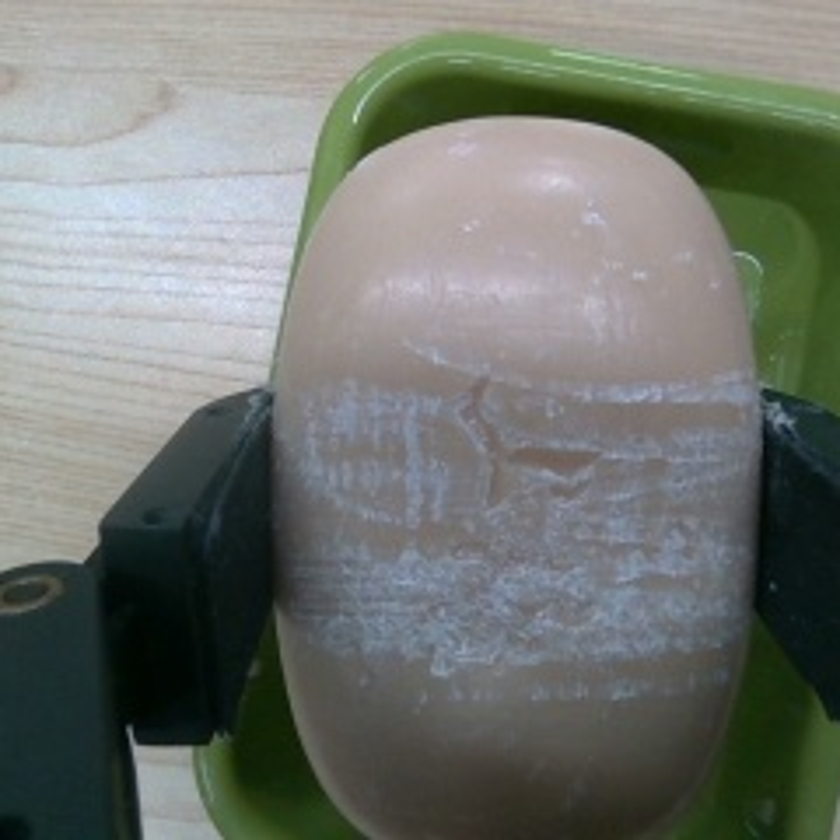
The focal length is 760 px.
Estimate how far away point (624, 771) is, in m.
0.079
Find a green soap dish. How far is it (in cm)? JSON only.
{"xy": [810, 173], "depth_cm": 11.1}
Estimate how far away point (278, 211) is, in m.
0.149
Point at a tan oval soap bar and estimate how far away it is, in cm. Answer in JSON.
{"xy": [516, 383], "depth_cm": 6.8}
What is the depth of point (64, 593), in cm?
6.5
